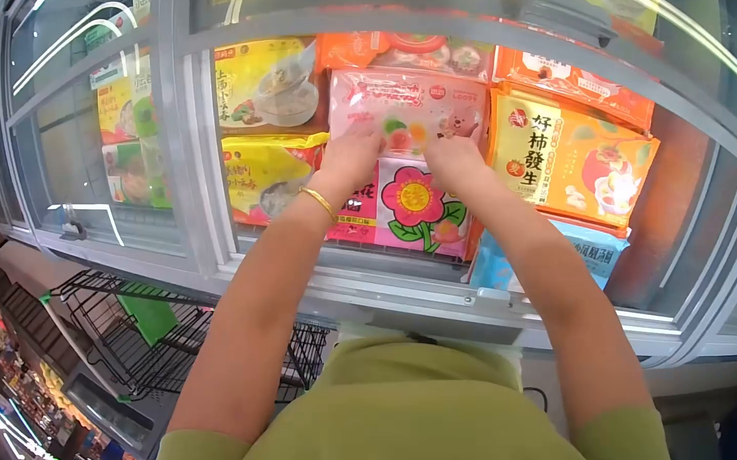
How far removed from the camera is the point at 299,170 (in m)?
0.51

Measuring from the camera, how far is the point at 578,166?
0.38 metres

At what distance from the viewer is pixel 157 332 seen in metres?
0.92

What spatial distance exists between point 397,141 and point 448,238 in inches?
7.41

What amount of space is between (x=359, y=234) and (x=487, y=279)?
242 millimetres

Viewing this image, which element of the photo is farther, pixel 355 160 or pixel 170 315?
pixel 170 315

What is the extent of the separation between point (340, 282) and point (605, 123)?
1.406ft

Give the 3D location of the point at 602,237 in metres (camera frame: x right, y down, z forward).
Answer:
(0.357, 0.000, 0.384)

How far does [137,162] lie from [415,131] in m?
0.74

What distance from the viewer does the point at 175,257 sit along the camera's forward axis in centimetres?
37.4

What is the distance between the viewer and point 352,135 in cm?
44.7

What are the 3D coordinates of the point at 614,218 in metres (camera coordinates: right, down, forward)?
(0.398, -0.033, 0.396)

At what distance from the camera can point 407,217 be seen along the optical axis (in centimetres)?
54.5

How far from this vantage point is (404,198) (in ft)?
1.74

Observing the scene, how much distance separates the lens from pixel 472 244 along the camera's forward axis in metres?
0.53

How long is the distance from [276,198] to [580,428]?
565mm

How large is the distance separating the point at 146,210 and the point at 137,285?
0.733 feet

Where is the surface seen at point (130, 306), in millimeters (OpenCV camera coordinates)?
(-823, 236, 829)

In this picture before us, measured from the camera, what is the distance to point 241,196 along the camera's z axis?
1.874 feet
